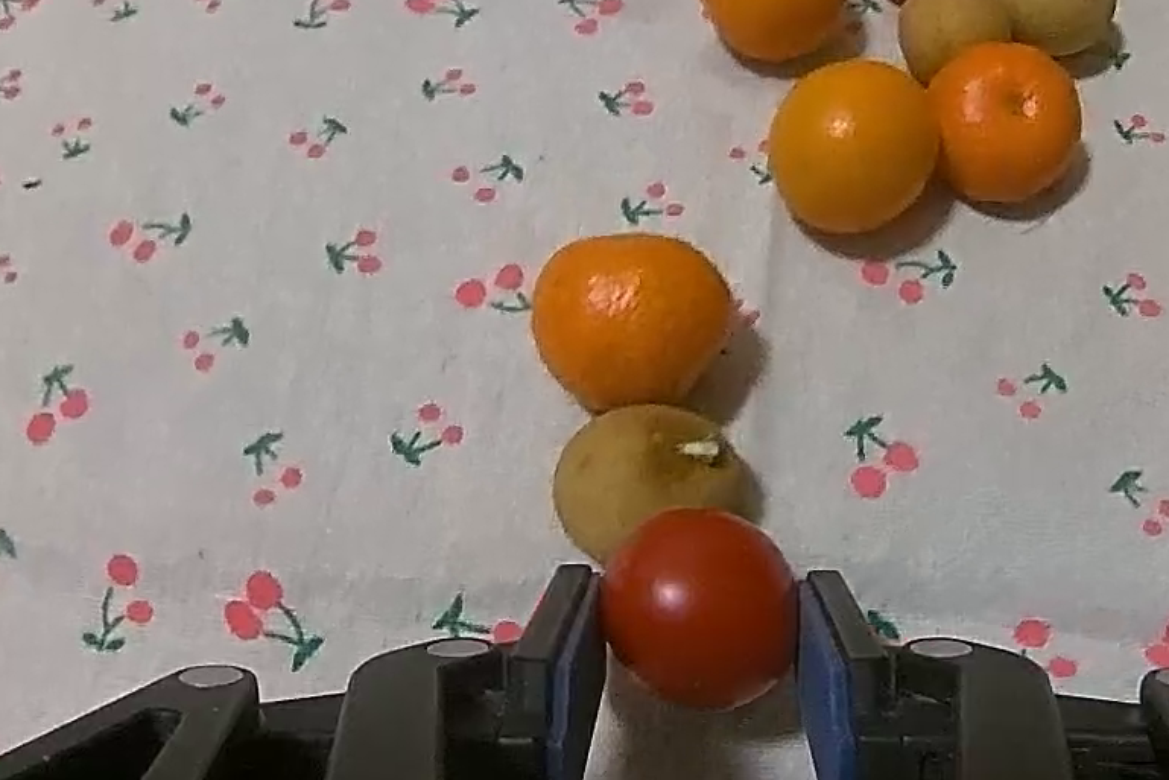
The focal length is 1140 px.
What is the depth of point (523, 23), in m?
0.262
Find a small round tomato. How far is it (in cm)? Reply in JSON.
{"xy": [696, 590], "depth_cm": 14.1}
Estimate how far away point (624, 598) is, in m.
0.144
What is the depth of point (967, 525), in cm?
19.6
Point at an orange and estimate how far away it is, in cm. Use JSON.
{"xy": [849, 131], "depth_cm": 21.3}
